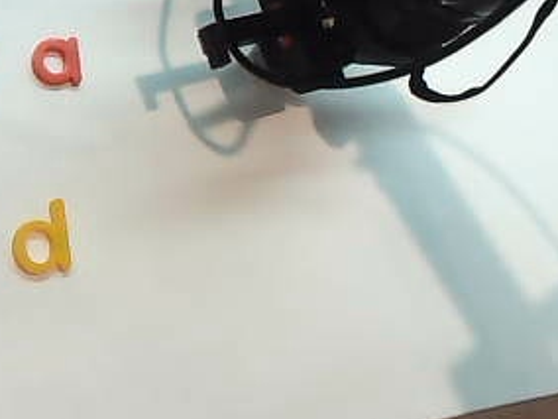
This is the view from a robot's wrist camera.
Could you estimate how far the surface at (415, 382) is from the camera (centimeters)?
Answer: 46.5 cm.
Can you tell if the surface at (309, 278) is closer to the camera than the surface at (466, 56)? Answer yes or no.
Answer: Yes.
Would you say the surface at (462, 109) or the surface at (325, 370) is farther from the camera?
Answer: The surface at (462, 109).
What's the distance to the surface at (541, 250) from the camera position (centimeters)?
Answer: 51.9 cm.
